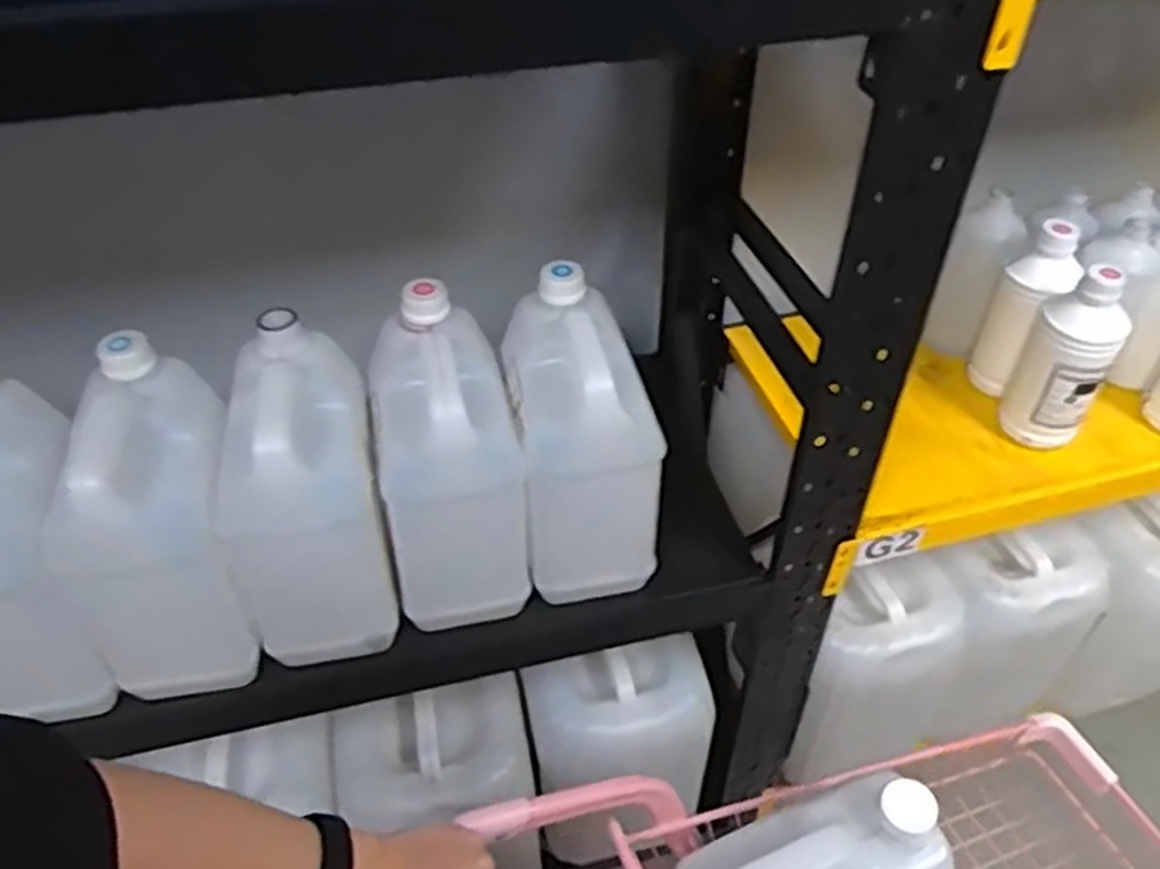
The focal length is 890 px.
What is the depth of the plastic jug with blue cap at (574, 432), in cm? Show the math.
Endpoints: (564, 260), (612, 595)
Real size: about 32.5 cm
Apparent size = sqrt((612 - 564)^2 + (595 - 260)^2) = 338 px
Depth = focal length * real size / apparent size = 890 * 32.5 / 338 = 85.6 cm
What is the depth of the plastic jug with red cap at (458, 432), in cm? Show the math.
Endpoints: (416, 278), (478, 623)
Real size: about 32.7 cm
Apparent size = sqrt((478 - 416)^2 + (623 - 278)^2) = 351 px
Depth = focal length * real size / apparent size = 890 * 32.7 / 351 = 82.9 cm
